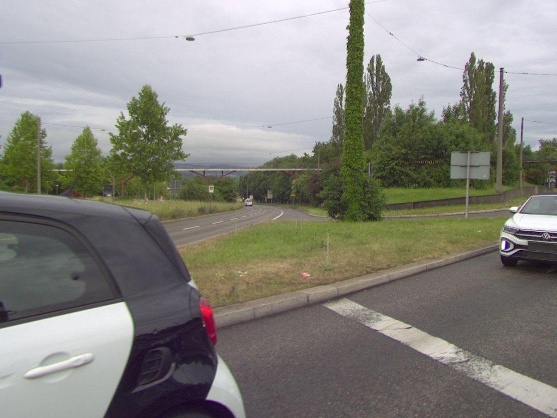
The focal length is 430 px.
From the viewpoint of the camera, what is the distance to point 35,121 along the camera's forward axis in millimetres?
54998

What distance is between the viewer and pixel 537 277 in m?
7.59

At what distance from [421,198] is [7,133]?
5147 centimetres

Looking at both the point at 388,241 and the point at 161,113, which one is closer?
the point at 388,241

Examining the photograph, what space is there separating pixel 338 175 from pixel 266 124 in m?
29.0

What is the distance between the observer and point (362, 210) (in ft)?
77.1

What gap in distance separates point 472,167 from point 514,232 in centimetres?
1656

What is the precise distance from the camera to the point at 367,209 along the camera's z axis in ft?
76.5

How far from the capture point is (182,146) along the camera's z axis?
3872 cm

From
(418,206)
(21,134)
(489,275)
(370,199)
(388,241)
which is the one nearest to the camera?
(489,275)

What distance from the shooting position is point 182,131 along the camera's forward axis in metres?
36.5

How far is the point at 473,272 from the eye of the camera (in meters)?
8.11

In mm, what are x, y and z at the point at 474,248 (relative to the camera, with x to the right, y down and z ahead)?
(4727, 907, 10499)

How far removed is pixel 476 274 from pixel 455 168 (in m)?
18.0

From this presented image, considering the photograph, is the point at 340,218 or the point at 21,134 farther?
the point at 21,134

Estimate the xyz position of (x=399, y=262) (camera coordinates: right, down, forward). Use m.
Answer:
(2.33, 1.00, 8.36)

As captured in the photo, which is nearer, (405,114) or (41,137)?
(405,114)

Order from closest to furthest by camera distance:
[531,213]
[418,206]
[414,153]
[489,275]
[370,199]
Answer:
[489,275] < [531,213] < [370,199] < [418,206] < [414,153]

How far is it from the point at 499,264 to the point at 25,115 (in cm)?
6133

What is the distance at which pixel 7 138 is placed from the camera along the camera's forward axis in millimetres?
54353

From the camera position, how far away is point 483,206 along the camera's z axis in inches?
1338

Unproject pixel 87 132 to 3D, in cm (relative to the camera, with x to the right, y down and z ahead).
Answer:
(-3384, -1307, 7433)

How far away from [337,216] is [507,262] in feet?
52.2
